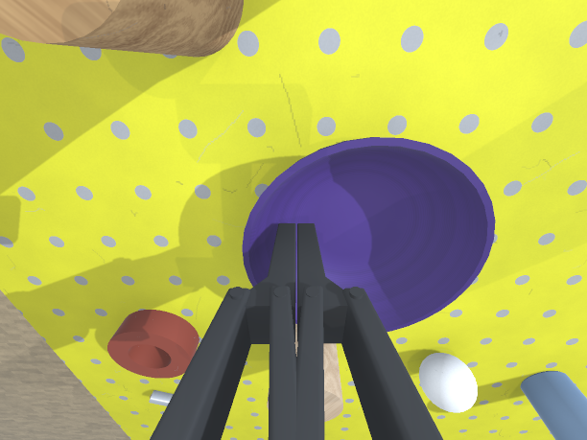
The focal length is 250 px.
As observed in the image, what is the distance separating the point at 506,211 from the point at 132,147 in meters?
0.207

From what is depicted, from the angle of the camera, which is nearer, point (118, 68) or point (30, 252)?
point (118, 68)

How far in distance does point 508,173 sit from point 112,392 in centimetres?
38.8

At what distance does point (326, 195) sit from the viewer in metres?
0.137

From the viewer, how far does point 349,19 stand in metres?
0.101

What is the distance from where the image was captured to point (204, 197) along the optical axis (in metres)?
0.145

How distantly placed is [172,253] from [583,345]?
0.328 m

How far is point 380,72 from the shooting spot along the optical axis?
0.110m

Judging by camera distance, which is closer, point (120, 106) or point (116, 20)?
point (116, 20)

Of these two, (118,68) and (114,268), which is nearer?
(118,68)

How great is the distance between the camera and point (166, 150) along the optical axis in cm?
13.1

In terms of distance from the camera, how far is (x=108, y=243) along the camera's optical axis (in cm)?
16.5

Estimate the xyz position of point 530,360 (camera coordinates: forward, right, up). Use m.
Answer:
(0.217, 0.205, -0.122)

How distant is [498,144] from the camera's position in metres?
0.124

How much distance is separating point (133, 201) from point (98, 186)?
0.76 inches

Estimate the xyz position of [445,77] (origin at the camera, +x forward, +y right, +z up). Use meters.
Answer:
(0.110, 0.067, 0.063)

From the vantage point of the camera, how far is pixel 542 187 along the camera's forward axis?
0.441 feet
